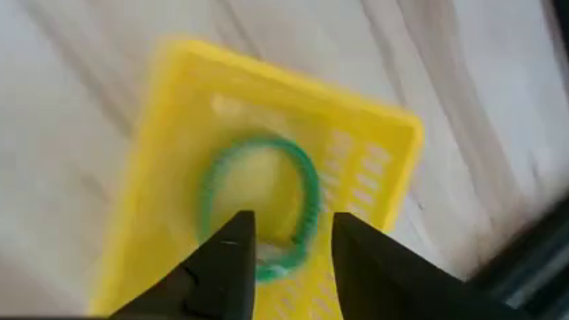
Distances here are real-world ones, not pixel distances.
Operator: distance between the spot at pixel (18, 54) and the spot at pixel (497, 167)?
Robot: about 27.8 centimeters
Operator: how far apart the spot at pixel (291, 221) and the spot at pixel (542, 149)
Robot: about 18.9 centimeters
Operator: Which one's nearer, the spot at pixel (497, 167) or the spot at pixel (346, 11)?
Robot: the spot at pixel (346, 11)
